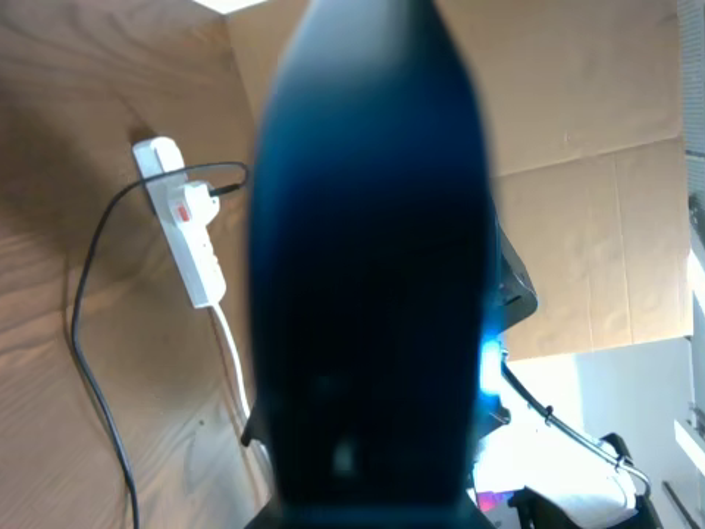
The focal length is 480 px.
| point (21, 200) z-depth (cm) | 38.5 |
| point (673, 415) camera range (cm) | 322.1 |
| point-to-point distance point (58, 334)–point (113, 437) (cm) | 10.5 |
| less depth (point (113, 437) vs point (638, 182)) | point (113, 437) |
| farther from lens, point (3, 412) or point (58, 334) | point (58, 334) |
| point (692, 46) depth (cm) | 231.1 |
